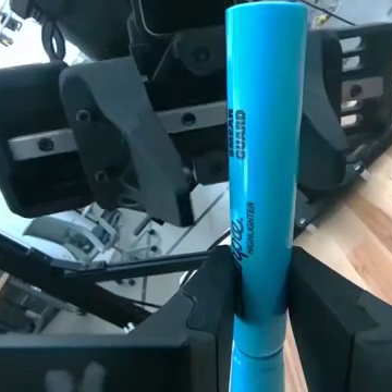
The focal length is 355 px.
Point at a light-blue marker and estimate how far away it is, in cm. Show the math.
Location: (259, 142)
Endpoints: (230, 196), (295, 196)
Size in the image = 295 − 230 = 65 px
Actual size ≈ 1.5 cm
Depth = focal length × actual size / size in the image = 355 × 1.5 / 65 = 8.2 cm
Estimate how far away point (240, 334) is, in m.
0.10
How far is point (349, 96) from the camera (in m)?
0.17
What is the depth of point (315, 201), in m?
0.51
